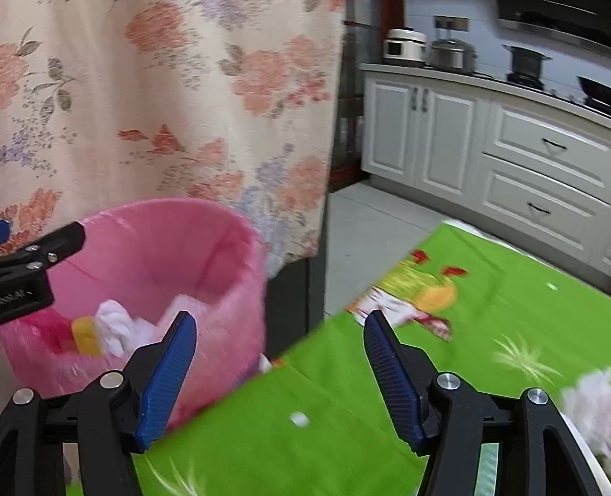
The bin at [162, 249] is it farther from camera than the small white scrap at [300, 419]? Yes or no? yes
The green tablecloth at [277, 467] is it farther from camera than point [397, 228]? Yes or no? no
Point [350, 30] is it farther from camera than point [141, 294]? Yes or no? yes
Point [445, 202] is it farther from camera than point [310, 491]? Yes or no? yes
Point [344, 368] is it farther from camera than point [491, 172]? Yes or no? no
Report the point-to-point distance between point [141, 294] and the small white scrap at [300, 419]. approx. 26.7 centimetres
